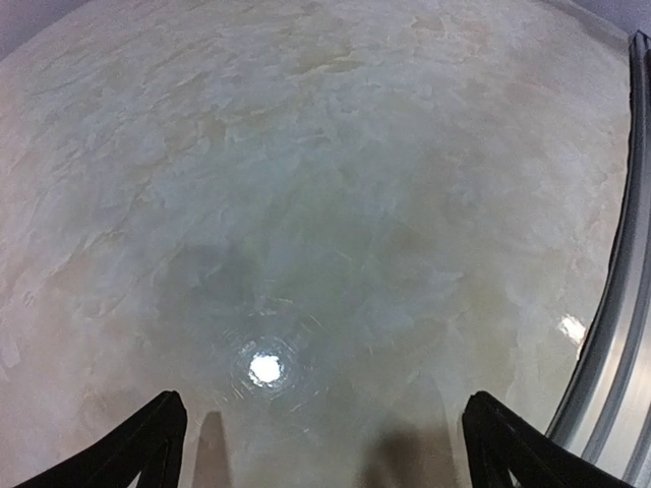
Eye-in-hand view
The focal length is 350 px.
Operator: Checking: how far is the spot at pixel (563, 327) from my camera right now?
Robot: roughly 4.8 inches
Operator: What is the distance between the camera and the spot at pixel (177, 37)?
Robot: roughly 10.0 inches
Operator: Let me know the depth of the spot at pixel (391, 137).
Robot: roughly 7.0 inches
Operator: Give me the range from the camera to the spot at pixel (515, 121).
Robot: roughly 7.3 inches
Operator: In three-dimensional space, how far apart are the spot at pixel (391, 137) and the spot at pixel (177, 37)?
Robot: roughly 8.8 inches
